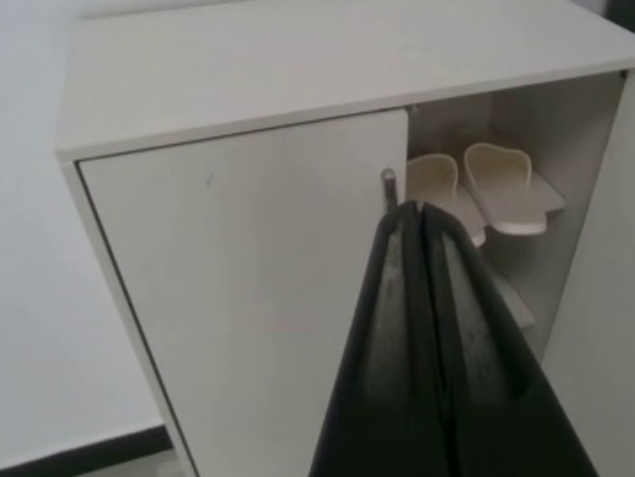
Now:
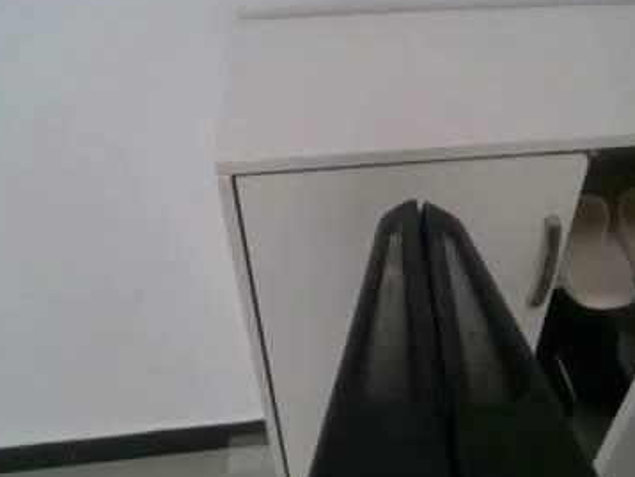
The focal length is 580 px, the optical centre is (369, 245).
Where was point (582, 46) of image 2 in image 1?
[406, 19]
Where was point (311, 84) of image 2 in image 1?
[151, 72]
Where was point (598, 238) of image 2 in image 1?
[449, 191]
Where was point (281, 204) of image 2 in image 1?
[131, 184]
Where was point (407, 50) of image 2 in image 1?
[245, 35]
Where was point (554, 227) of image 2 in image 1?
[390, 180]
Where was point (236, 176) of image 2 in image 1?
[80, 161]
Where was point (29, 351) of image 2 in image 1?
out of view
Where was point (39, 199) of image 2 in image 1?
out of view
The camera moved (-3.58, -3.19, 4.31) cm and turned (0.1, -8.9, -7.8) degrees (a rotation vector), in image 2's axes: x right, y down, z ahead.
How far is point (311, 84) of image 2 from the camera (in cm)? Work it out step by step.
Match in image 1: (151, 72)
Lens distortion: small
Without the rotation = (151, 72) rotated by (-0.1, 8.9, 7.8) degrees = (273, 59)
Disparity in x = 273 − 311 = -38 px
Pixels from centre = 273 − 369 = -96 px
Depth = (focal length × move right − pixels from centre × move ahead) / disparity = (580 × (-3.58) − (-96) × 4.31) / (-38) = (-2076.4 − (-413.76)) / (-38) = -1662.64 / (-38) = 43.8 cm
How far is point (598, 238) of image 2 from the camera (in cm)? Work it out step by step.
Match in image 1: (449, 191)
Lens distortion: small
Without the rotation = (449, 191) rotated by (-0.1, 8.9, 7.8) degrees = (550, 208)
Disparity in x = 550 − 598 = -48 px
Pixels from centre = 550 − 369 = 181 px
Depth = (focal length × move right − pixels from centre × move ahead) / disparity = (580 × (-3.58) − 181 × 4.31) / (-48) = (-2076.4 − 780.11) / (-48) = -2856.51 / (-48) = 59.5 cm
